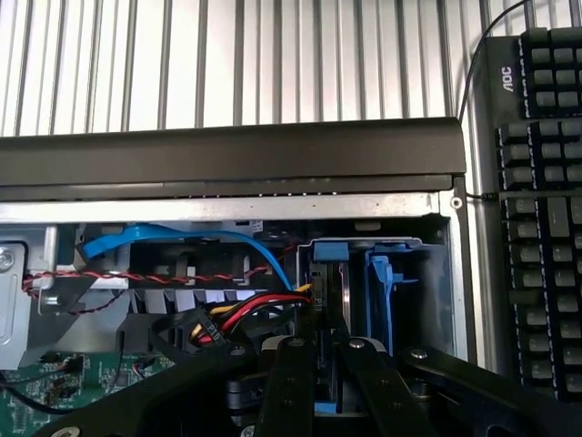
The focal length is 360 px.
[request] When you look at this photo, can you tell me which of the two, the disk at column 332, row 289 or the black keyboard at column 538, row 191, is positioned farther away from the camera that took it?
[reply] The black keyboard
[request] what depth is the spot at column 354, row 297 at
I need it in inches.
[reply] 8.2 in
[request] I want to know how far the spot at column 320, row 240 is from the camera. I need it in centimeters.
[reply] 17.2 cm
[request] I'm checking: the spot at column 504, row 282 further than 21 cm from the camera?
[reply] Yes
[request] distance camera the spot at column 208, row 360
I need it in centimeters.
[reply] 10.0 cm
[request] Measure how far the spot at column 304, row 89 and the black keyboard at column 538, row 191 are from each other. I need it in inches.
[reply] 9.2 in
